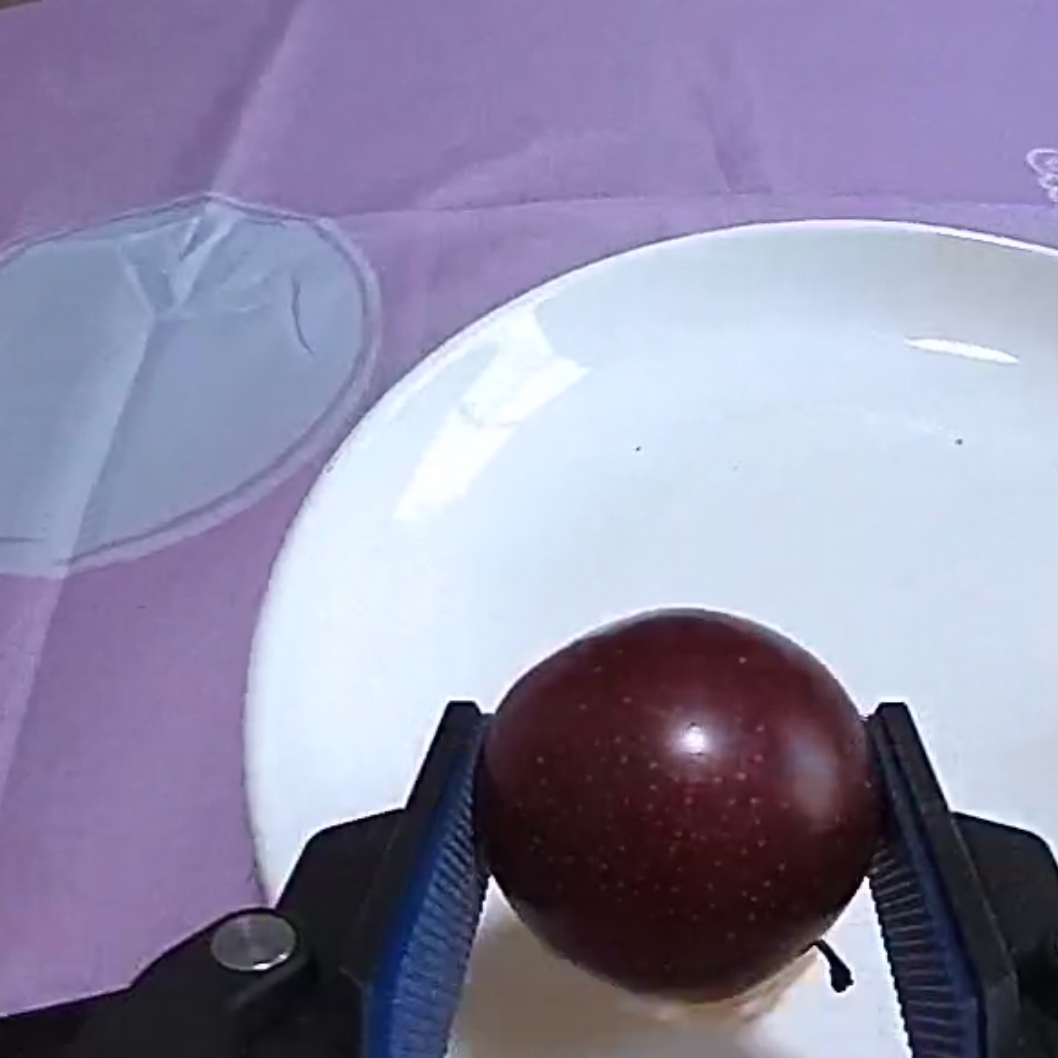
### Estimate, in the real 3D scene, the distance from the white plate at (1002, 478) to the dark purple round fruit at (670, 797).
Roughly 186 millimetres.

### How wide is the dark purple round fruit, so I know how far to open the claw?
Roughly 38 millimetres.

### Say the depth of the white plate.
Roughly 262 millimetres.

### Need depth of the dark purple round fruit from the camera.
Roughly 95 millimetres.

